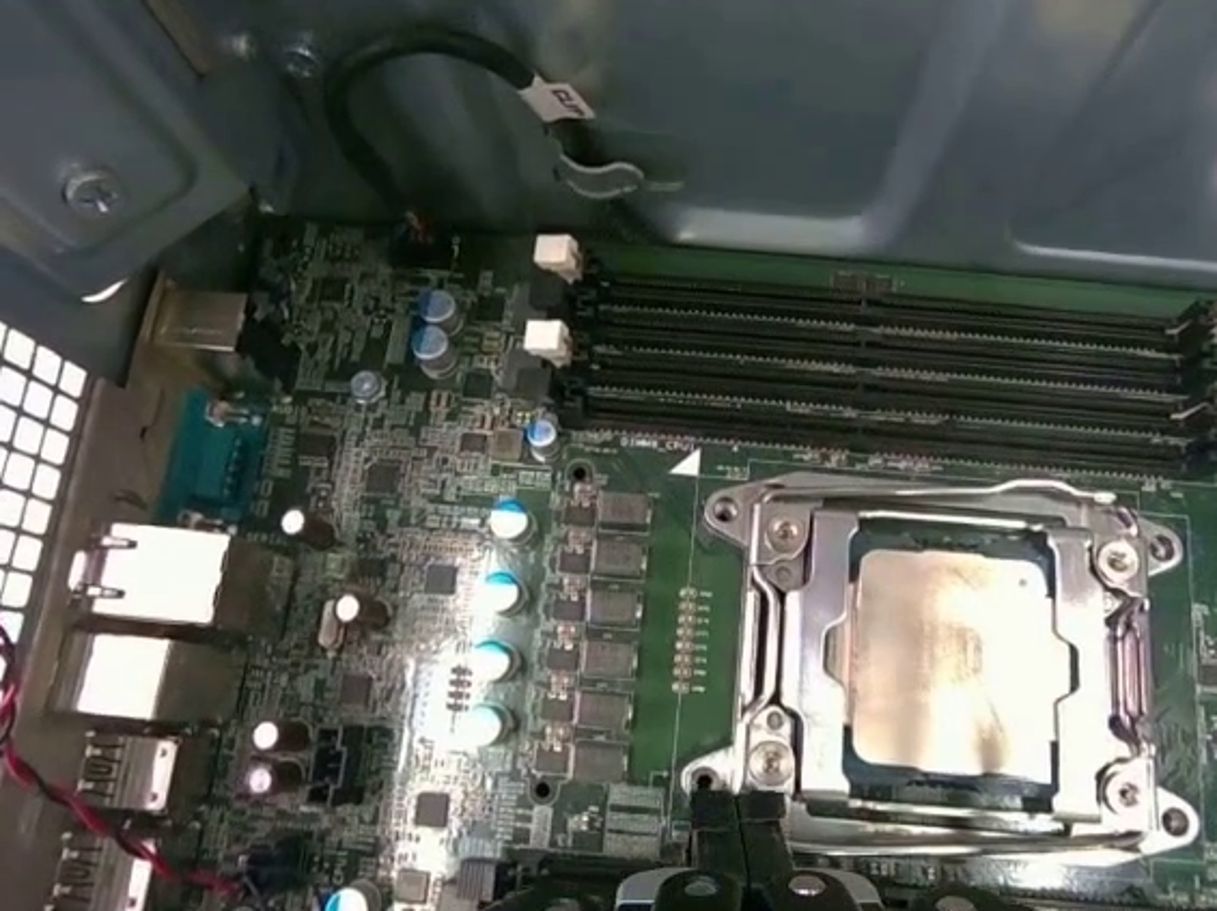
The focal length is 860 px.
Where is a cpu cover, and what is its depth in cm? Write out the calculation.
Position in the image: (778, 629)
Edge pixels: (940, 855), (953, 485)
Apparent size = √((953 − 940)² + (855 − 485)²) = 370 px
True size ≈ 7.5 cm
Depth = focal length × true size / apparent size = 860 × 7.5 / 370 = 17.4 cm
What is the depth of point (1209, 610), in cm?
18.0
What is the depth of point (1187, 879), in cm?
16.7
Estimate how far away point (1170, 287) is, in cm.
19.6
